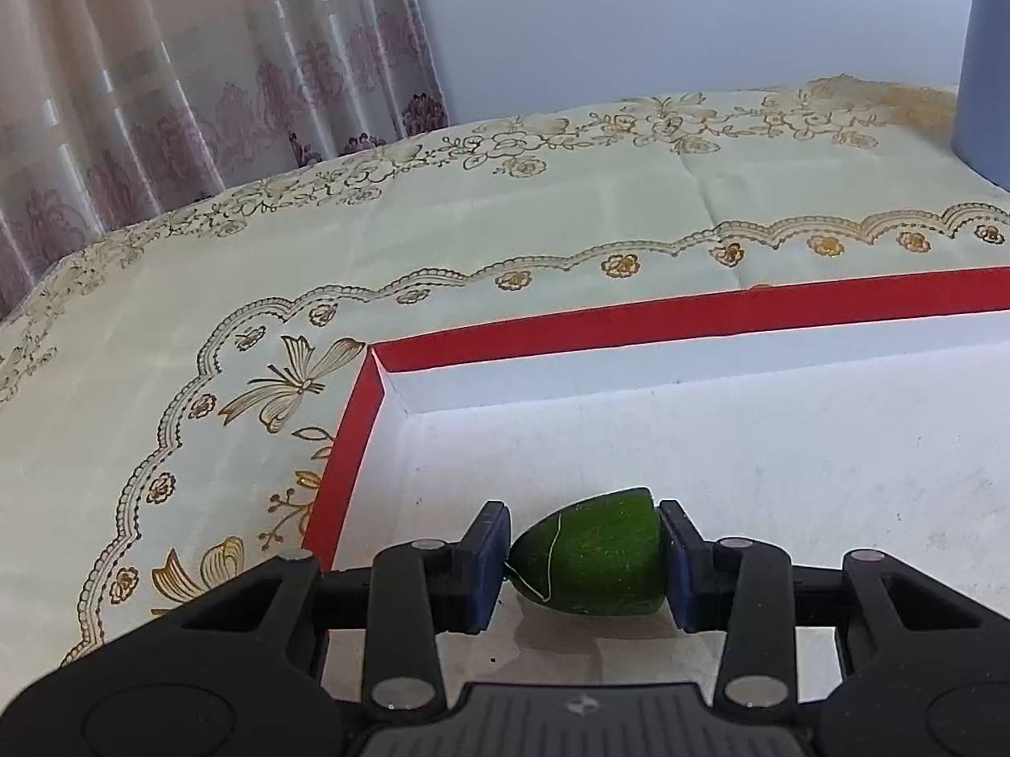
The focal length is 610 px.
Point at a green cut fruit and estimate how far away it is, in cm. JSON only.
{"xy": [593, 557], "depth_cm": 12.9}
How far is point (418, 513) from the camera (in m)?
0.195
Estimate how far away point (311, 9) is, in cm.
84.6
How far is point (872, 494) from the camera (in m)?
0.174
